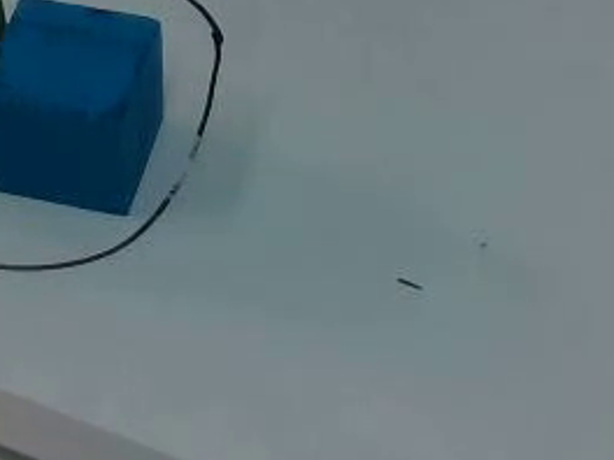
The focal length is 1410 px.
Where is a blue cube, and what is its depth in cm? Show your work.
Location: (70, 101)
Edge pixels: (53, 201), (86, 8)
Apparent span = √((86 - 53)² + (201 - 8)²) = 196 px
Physical span ≈ 6.7 cm
Depth = focal length · physical span / apparent span = 1410 · 6.7 / 196 = 48.2 cm
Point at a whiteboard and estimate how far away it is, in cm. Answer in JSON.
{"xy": [443, 321], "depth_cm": 46.4}
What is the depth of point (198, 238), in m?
0.48
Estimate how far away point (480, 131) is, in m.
0.52
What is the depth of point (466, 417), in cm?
44.1
